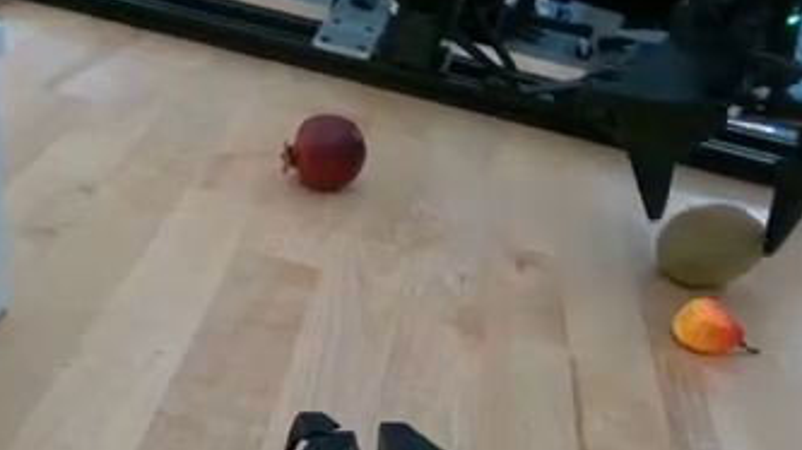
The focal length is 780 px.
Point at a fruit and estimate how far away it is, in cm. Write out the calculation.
Pixel: (323, 152)
Endpoints: (302, 185), (350, 121)
Apparent size = sqrt((350 - 302)^2 + (185 - 121)^2) = 80 px
Actual size ≈ 5.0 cm
Depth = focal length * actual size / apparent size = 780 * 5.0 / 80 = 48.8 cm
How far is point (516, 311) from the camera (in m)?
0.436
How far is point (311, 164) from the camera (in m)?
0.491
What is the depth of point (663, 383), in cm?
40.7
